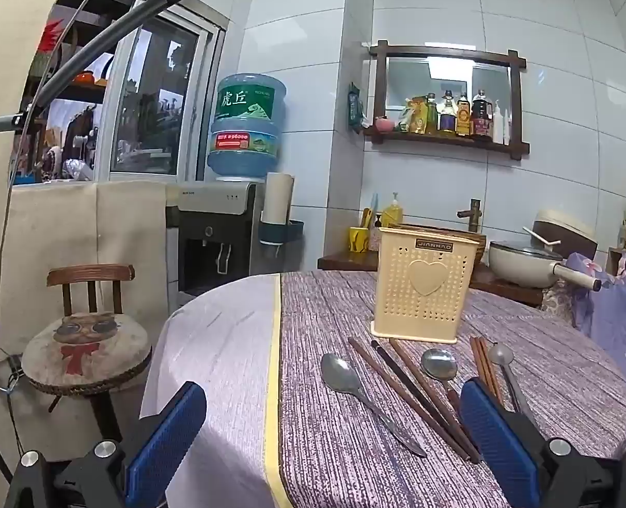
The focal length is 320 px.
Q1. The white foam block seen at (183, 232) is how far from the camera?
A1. no white foam block visible

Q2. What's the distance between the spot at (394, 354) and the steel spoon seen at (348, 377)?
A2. 11.0 cm

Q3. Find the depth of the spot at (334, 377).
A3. 29.9 cm

